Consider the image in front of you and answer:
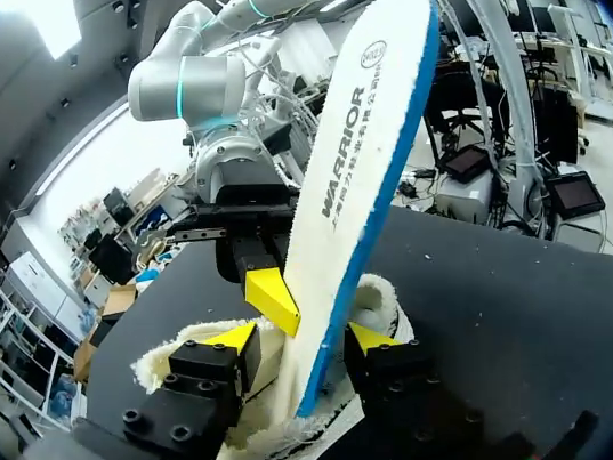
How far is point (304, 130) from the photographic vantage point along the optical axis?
188.8 cm

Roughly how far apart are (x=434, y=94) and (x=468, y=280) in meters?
1.555

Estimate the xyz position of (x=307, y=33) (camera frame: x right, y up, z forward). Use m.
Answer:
(0.046, 4.914, 4.550)

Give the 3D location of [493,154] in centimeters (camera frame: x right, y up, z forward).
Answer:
(80.5, 33.2, 77.1)

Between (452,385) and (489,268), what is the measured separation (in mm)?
98

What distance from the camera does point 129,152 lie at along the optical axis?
3.331m

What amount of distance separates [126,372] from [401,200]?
5.329 ft

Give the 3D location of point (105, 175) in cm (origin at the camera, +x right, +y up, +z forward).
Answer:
(-362.0, 103.4, 316.0)

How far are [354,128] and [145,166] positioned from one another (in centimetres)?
467.9

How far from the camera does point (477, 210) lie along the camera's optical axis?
0.776 meters

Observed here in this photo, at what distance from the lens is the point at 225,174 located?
202 mm

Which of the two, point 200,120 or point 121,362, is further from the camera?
point 121,362

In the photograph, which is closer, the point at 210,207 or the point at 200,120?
the point at 210,207

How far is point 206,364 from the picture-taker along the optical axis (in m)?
0.069

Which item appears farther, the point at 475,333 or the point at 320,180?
the point at 475,333

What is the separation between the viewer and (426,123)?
1361 millimetres

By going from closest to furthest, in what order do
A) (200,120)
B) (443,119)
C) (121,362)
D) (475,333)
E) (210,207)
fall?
(475,333) < (210,207) < (200,120) < (121,362) < (443,119)

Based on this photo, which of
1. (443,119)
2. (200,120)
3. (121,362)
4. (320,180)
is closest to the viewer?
(320,180)

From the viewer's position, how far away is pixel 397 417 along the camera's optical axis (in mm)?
49

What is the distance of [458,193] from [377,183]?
3.224 ft

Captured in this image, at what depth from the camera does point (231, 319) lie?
263mm

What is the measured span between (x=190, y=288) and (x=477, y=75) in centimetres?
110.3

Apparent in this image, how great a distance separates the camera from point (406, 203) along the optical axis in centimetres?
146.5
